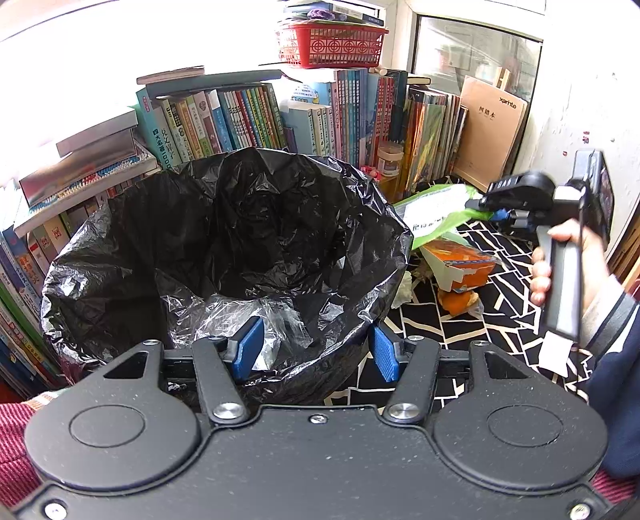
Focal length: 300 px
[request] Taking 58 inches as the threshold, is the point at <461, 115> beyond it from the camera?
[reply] no
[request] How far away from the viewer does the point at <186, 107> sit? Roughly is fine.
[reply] 33 centimetres
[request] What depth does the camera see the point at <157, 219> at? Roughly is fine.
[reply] 28 centimetres
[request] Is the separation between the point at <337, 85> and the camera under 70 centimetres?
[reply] yes
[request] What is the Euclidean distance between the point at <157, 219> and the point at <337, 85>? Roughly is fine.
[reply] 36 centimetres
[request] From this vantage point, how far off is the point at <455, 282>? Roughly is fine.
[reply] 41 centimetres
